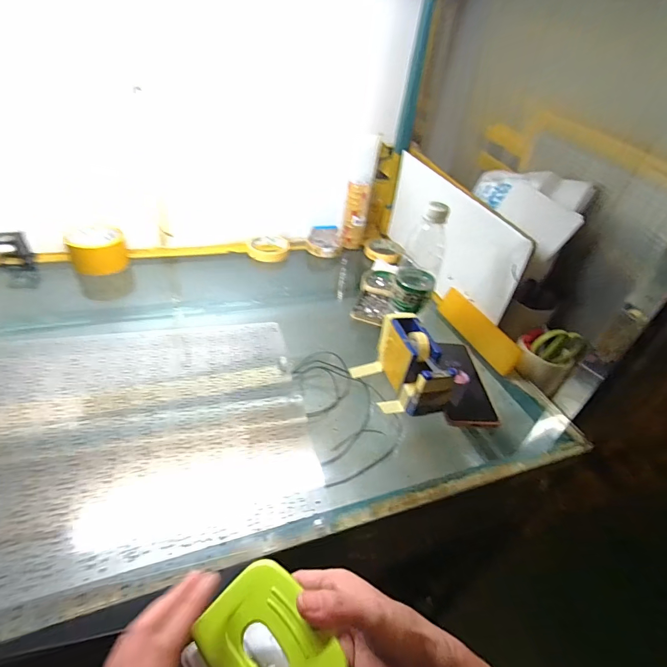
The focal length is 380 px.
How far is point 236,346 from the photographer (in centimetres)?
58.6

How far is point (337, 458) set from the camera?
64.8 cm

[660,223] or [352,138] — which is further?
[352,138]

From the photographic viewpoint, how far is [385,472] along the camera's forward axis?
0.64 meters

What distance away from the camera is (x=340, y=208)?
0.93 meters

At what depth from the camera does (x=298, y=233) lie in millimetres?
990

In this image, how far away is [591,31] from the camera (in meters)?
0.60

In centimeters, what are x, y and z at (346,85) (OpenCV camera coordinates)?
(2.7, -53.4, 82.3)

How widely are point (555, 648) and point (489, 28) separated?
1261 mm

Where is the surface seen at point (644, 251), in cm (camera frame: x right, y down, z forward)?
(40.4, -10.7, 49.7)

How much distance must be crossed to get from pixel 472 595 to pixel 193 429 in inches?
32.50

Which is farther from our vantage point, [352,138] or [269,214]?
[269,214]

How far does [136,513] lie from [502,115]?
0.92m

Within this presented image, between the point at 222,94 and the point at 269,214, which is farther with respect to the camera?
the point at 269,214

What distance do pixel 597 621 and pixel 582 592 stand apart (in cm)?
4.5

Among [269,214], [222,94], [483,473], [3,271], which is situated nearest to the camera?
[483,473]

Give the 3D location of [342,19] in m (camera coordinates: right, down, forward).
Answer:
(0.018, -0.630, 0.767)

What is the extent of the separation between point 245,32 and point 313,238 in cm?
43.6

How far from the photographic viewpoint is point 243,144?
91.1cm

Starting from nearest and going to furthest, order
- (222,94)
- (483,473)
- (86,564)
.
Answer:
(86,564), (483,473), (222,94)

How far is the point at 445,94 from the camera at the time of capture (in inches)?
36.97

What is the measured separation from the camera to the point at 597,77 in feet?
1.94

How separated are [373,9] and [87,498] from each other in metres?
0.93
